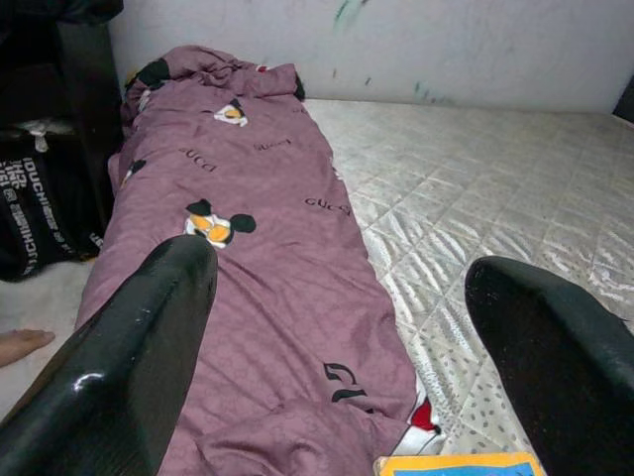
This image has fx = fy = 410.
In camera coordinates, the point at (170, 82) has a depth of 110 cm.
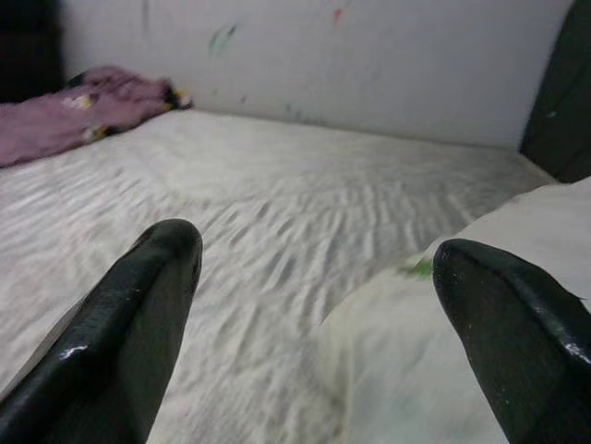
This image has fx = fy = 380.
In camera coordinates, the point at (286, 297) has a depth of 49 cm.
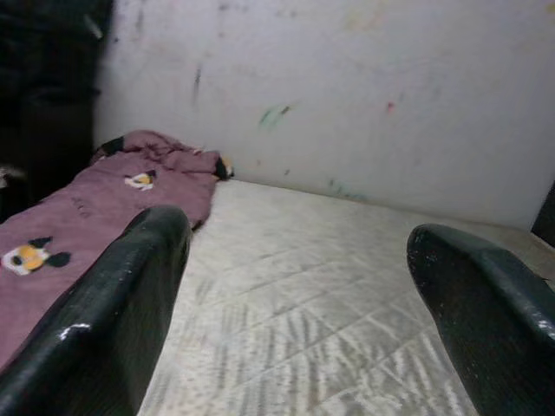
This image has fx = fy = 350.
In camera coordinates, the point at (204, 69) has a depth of 128 cm.
